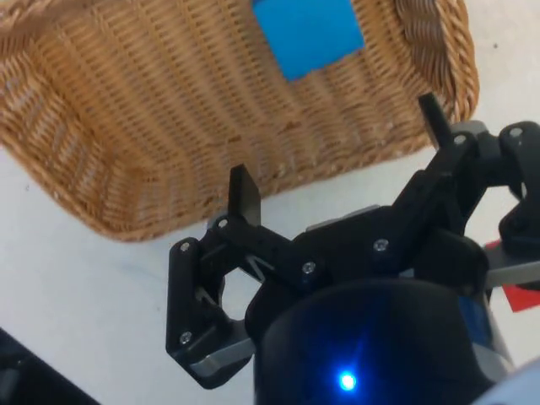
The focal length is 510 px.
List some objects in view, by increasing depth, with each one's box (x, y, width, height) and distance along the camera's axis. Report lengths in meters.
blue square block: [253, 0, 111, 80]; 0.286 m
brown wicker basket: [0, 0, 478, 240]; 0.381 m

